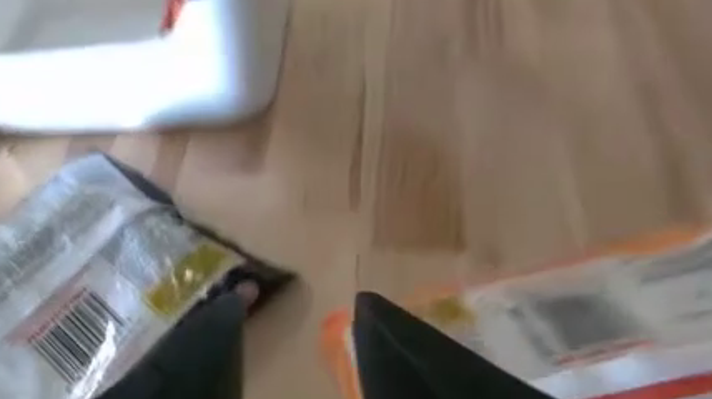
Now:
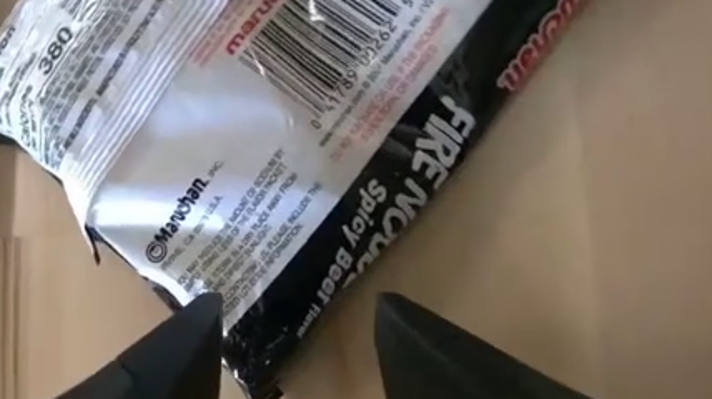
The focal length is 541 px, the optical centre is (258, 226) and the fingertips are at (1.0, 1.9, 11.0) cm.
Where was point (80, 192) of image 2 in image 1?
out of view
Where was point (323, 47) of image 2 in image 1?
[84, 341]
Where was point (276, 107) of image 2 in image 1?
[47, 378]
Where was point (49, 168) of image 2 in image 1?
out of view
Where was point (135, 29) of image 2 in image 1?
out of view
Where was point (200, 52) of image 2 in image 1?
[11, 337]
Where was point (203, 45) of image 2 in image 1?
[14, 333]
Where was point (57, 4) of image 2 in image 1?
out of view
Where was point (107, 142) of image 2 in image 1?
out of view
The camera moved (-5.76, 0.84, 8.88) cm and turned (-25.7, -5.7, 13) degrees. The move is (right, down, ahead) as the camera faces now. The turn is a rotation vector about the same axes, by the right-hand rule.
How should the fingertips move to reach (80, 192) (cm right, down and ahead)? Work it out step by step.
Same point in image 1: out of view, so can't triangulate
Estimated depth: about 13.1 cm
Right of the camera = (x - centre x) * depth / focal length = (80 - 258) * 13.1 / 541 = -4.3 cm
Down from the camera = (y - centre y) * depth / focal length = (192 - 226) * 13.1 / 541 = -0.8 cm
Offset = (right, down, depth) - fingertips = (-4.3, -0.8, 13.1) - (1.0, 1.9, 11.0) = (-5.3, -2.7, 2.1) cm
Between the fingers? no
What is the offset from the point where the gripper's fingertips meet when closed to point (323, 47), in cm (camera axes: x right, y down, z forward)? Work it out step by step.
Same point in image 1: (84, 341)
Lens distortion: small
Without the rotation = (84, 341) rotated by (25.7, 5.7, -13) degrees = (145, 126)
Shift in x = 145 - 323 = -178 px
Pixels from centre = 145 - 258 = -113 px
Depth = (focal length * move right - pixels from centre * move ahead) / shift = (541 * (-5.76) - (-113) * 8.88) / (-178) = (-3116.16 - (-1003.44)) / (-178) = -2112.72 / (-178) = 11.9 cm
Right of the camera = (x - centre x) * depth / focal length = (323 - 258) * 11.9 / 541 = 1.4 cm
Down from the camera = (y - centre y) * depth / focal length = (47 - 226) * 11.9 / 541 = -3.9 cm
Offset = (right, down, depth) - fingertips = (1.4, -3.9, 11.9) - (1.0, 1.9, 11.0) = (0.4, -5.8, 0.9) cm
Between the fingers? no
